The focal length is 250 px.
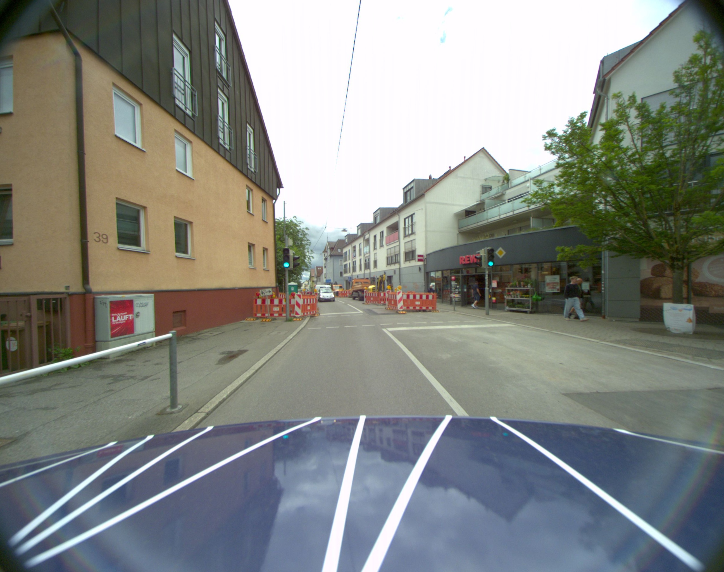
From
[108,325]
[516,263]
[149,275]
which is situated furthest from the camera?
[516,263]

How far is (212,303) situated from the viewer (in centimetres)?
954

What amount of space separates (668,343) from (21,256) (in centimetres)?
1572

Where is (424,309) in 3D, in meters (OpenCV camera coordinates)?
(3.53, 1.22, 14.74)

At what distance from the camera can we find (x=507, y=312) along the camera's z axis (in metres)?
14.7

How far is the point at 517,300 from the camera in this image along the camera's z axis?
1432 cm

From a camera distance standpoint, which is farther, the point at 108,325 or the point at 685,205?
the point at 685,205

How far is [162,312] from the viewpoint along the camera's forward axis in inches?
290

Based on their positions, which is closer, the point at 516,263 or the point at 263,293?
the point at 263,293

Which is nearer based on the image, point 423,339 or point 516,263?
point 423,339

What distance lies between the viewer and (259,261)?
13.4 meters

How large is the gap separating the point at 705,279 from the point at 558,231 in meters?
5.22

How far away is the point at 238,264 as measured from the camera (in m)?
11.4

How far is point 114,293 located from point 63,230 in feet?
5.23

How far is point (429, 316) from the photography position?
14136 mm

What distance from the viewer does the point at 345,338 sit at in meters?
8.33

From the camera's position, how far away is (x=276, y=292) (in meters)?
15.4

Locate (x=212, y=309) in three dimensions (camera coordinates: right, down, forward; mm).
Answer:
(-5662, 788, 9564)

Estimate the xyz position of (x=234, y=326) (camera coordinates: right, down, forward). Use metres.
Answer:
(-5.53, 1.59, 10.92)

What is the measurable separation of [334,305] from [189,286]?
14.5 metres

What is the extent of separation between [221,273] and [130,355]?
4610 mm

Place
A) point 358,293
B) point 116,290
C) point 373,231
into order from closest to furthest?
point 116,290 → point 358,293 → point 373,231

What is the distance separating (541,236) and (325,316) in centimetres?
1261
